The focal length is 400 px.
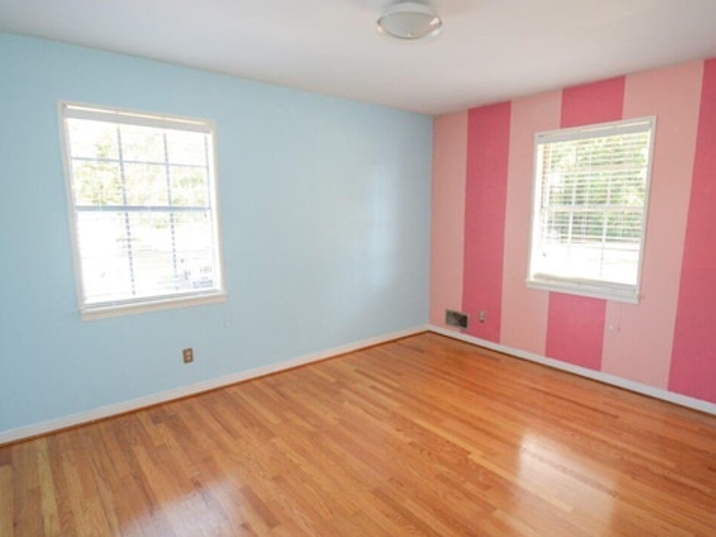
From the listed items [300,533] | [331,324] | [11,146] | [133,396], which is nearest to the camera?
[300,533]

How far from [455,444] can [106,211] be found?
2851 millimetres

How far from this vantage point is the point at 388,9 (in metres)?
2.11

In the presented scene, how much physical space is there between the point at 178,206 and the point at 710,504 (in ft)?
12.5

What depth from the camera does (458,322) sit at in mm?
4651

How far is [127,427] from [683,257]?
4222 millimetres

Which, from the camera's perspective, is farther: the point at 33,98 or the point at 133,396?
the point at 133,396

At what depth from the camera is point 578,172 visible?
3484 millimetres

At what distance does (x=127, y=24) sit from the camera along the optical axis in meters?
2.43

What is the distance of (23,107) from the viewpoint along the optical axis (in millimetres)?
2623

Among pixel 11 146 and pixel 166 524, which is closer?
pixel 166 524

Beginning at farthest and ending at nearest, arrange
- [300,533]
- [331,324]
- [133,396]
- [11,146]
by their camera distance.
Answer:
[331,324] → [133,396] → [11,146] → [300,533]

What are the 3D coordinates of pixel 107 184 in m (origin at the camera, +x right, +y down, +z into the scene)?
(-1.72, -0.58, 2.93)

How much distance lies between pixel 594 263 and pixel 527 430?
1677mm

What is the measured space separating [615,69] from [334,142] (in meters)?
2.41

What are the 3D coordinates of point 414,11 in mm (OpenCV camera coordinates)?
(291, -1285, 2038)

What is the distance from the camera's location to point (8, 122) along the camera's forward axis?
2591 mm

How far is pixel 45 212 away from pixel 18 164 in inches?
12.2

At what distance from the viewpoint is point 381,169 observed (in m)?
4.39

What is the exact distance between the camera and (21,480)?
2.33m

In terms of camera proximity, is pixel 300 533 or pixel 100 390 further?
pixel 100 390

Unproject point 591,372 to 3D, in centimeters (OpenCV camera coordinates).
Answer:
(211, 94, 350)

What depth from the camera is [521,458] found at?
2379 millimetres
